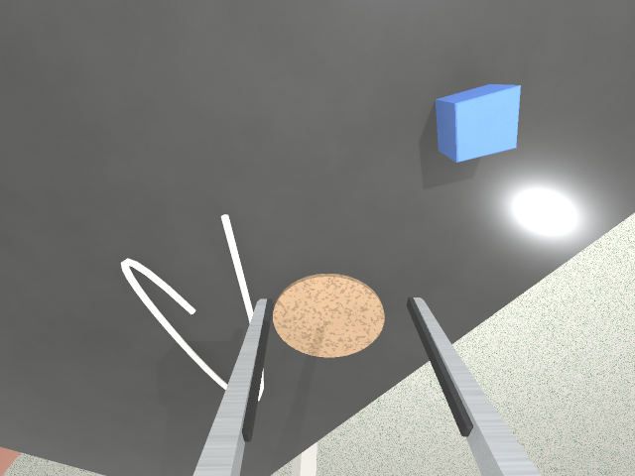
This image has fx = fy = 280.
Measure the spot at pixel (519, 59) to the cube @ (478, 121), straight line. I need it in m. Just the number. 0.047
Measure the coaster @ (328, 315) to the spot at pixel (405, 243), straight line. I need it in m. Just the number. 0.087
Measure the spot at pixel (624, 257) to the spot at pixel (274, 115), straight line. I need it in m. Just the number. 1.405
Measure the spot at pixel (629, 434) to the spot at pixel (7, 283), straight line. I need it in m. Just the number. 2.633
Depth reading at the cube @ (478, 121) in m? Just the number. 0.134
From the viewpoint of this shot, is the coaster @ (328, 315) under 0.4 m away? Yes.
Give the depth of the spot at pixel (274, 115) relative to the camera. I need it in m. Just the number. 0.162
